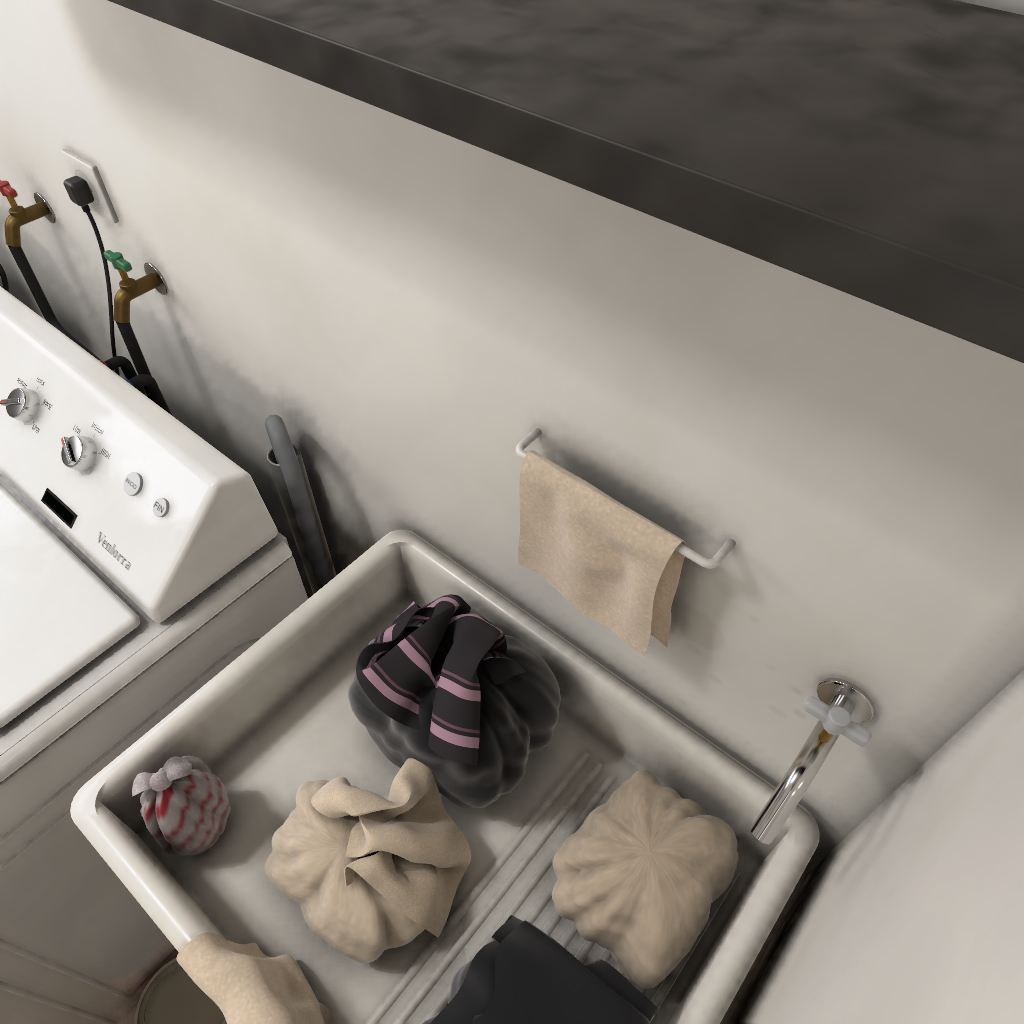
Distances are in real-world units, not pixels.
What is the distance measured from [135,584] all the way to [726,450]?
0.728 m

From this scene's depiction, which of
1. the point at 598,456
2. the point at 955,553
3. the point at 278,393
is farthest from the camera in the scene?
the point at 278,393

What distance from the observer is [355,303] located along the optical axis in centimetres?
83.4

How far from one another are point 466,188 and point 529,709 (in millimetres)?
556

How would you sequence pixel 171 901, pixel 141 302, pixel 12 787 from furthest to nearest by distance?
pixel 141 302
pixel 12 787
pixel 171 901

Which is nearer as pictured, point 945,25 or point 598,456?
point 945,25

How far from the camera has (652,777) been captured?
905 mm

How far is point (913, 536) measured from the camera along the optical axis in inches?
21.16

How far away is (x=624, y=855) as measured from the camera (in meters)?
0.816

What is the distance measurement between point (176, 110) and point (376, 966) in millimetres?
966

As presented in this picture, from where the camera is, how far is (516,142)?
0.279 m

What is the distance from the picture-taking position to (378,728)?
90.9cm

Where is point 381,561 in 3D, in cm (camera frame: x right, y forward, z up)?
(-18.1, 105.7, -6.9)

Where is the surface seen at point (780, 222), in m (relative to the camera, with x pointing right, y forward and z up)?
(0.081, 0.232, 0.088)

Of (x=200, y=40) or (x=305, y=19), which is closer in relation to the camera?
(x=305, y=19)

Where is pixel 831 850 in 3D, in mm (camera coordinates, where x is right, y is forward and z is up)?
(362, 864, -383)

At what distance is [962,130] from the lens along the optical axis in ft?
0.852

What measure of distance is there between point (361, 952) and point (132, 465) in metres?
0.634

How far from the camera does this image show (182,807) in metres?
0.832

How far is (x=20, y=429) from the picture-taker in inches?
41.93

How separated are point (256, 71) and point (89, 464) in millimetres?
543

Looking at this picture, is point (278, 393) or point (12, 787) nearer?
point (12, 787)

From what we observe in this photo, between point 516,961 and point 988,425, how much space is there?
24.24 inches
